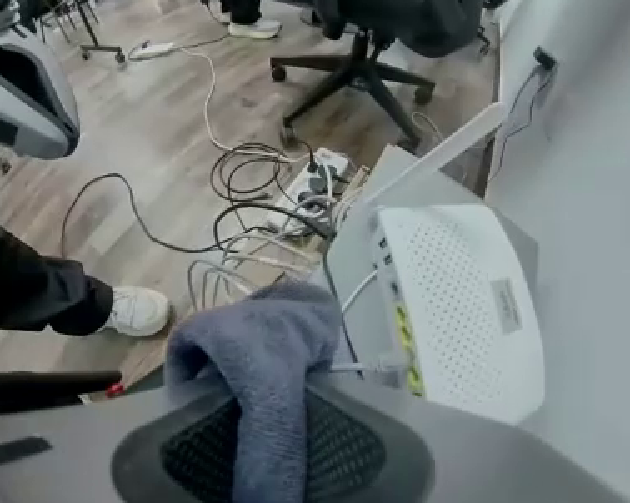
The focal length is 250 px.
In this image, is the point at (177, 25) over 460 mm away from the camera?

Yes.

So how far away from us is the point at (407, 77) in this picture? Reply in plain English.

Depth: 804 mm.

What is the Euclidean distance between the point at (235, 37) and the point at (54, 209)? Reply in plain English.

I'd say 1212 mm.

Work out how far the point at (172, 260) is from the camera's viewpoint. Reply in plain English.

About 574 mm.

